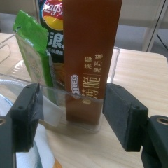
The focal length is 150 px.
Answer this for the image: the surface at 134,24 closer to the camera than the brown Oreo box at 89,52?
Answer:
no
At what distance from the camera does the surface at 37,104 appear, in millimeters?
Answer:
89 mm, roughly.
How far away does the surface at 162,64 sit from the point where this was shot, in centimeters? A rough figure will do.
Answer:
42 cm from the camera.
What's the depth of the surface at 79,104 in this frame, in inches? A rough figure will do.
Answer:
Close to 9 in.
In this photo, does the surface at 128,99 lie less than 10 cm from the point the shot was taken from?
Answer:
yes
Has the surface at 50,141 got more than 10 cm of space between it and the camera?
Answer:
yes
